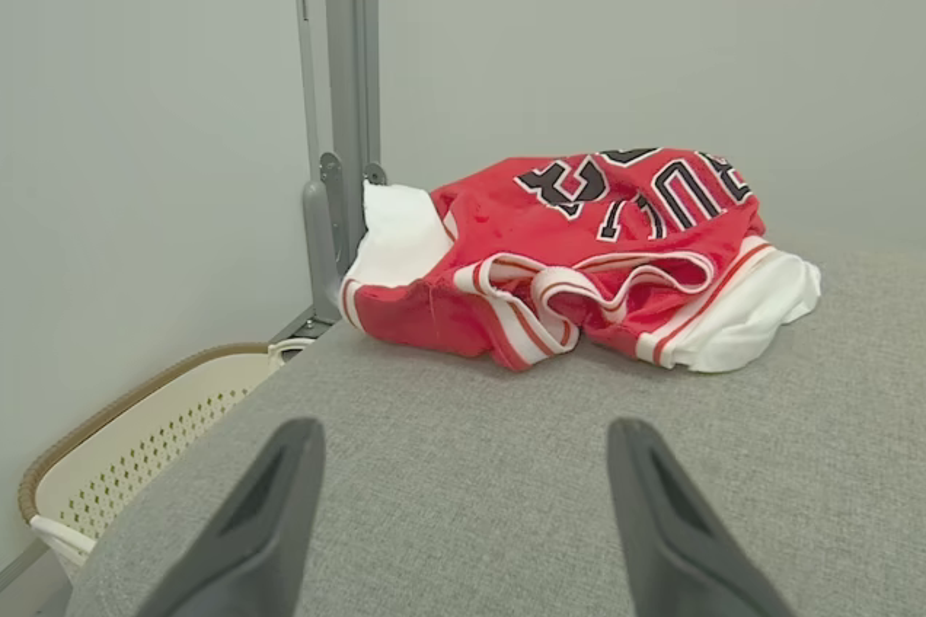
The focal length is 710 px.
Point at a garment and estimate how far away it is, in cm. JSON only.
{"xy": [588, 211], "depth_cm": 43.4}
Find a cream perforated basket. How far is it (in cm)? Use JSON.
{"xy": [109, 456], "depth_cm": 65.7}
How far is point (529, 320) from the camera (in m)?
0.322
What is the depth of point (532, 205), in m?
0.469
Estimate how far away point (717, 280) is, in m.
0.355
